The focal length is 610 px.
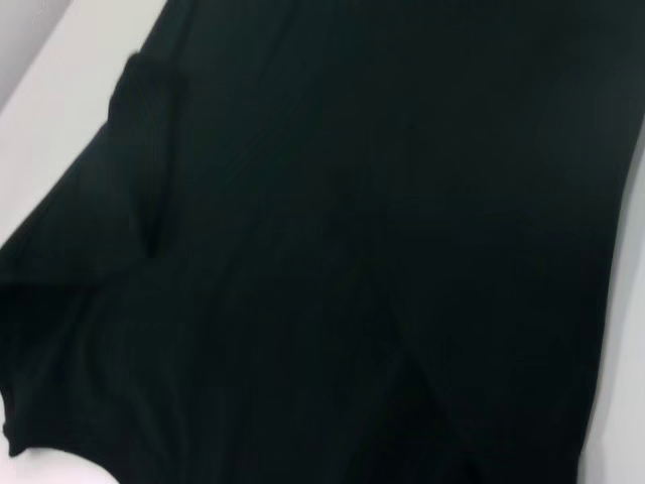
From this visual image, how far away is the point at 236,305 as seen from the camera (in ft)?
1.12

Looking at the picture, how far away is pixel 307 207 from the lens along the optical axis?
343mm

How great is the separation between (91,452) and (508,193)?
10.97 inches

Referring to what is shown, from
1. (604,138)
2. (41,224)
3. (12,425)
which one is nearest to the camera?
(604,138)

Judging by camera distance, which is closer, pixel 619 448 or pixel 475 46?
pixel 619 448

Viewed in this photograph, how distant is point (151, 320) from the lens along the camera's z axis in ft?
1.25

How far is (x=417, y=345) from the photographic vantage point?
0.26 meters

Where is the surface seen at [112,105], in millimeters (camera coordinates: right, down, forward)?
(-191, -122, 544)

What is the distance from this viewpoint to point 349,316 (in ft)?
0.96

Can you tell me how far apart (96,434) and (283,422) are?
0.470ft

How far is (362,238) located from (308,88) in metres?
0.13

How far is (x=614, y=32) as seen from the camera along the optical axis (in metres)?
0.28

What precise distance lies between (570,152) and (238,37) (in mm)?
302

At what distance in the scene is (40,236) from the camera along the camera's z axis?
505mm

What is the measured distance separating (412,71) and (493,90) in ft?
0.19

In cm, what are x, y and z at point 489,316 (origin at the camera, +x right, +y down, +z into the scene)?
(6.6, 3.0, 25.1)

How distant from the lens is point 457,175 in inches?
11.46

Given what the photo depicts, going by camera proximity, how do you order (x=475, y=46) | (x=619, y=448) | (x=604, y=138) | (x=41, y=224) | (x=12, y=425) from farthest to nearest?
(x=41, y=224) > (x=12, y=425) > (x=475, y=46) > (x=604, y=138) > (x=619, y=448)

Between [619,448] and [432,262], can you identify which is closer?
[619,448]

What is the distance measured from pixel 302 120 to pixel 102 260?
18.4 centimetres

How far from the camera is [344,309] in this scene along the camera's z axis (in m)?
0.30

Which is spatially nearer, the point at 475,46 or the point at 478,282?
the point at 478,282

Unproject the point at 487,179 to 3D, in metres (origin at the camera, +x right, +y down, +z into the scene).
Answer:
(0.073, -0.029, 0.280)
